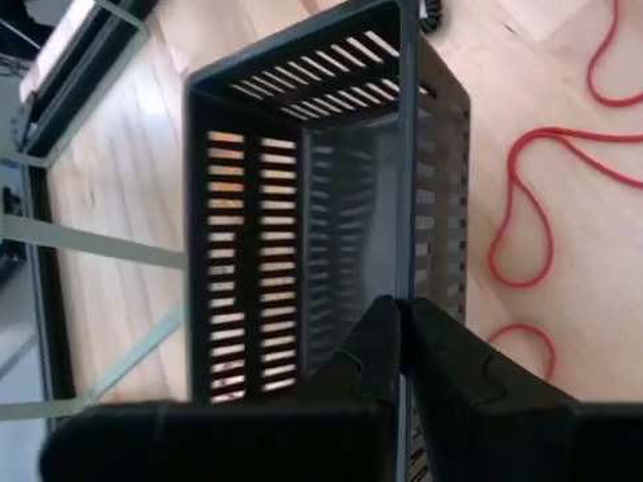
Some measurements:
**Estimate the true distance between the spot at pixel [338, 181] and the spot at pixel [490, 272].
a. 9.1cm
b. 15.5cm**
a

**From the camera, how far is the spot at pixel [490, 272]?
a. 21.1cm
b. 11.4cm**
a

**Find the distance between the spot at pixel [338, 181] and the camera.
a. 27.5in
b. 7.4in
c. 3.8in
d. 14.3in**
b

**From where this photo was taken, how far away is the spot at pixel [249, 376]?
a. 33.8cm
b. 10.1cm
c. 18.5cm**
c

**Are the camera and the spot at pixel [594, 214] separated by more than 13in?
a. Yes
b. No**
b

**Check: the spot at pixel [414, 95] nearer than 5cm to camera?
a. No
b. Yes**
a

